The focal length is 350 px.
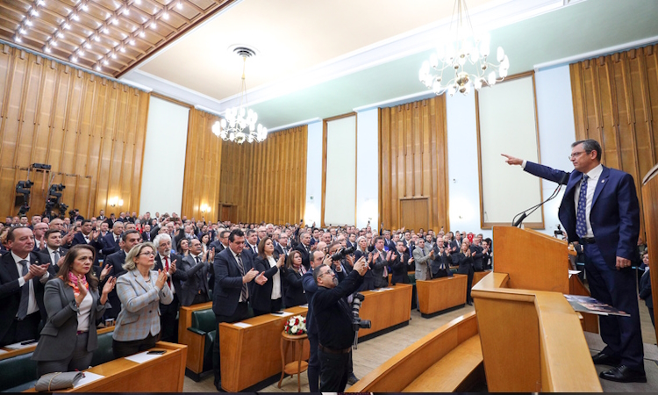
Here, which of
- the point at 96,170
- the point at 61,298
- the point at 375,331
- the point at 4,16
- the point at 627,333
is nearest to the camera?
the point at 627,333

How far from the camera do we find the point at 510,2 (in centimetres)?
756

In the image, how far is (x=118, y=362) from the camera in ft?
7.27

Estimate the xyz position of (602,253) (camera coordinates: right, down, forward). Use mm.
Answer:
(1417, 289, 1838)

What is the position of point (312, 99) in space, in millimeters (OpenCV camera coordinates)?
(-557, -3357, 12164)

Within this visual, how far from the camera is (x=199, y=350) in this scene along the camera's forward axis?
3332mm

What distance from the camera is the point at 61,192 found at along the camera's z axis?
31.4 ft

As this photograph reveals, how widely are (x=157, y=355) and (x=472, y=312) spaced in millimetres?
2596

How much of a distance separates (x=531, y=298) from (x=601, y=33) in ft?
31.4

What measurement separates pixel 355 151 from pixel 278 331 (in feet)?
33.5

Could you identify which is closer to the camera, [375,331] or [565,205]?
[565,205]

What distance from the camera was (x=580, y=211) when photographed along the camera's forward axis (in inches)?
80.2

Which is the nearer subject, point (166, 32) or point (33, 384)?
point (33, 384)

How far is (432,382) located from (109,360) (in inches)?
90.0

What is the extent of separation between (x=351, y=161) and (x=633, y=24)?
326 inches

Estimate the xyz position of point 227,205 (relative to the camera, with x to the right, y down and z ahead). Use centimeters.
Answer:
(-456, 38, 1595)

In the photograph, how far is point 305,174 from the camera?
1431 cm

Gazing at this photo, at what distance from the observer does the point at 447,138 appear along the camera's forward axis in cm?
1095

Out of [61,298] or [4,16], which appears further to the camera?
[4,16]

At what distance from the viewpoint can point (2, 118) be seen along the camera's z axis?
29.0 ft

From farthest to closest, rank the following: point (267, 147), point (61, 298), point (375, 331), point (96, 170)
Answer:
point (267, 147) → point (96, 170) → point (375, 331) → point (61, 298)

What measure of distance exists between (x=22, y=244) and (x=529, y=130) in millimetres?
10633

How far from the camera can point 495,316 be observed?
4.83 ft
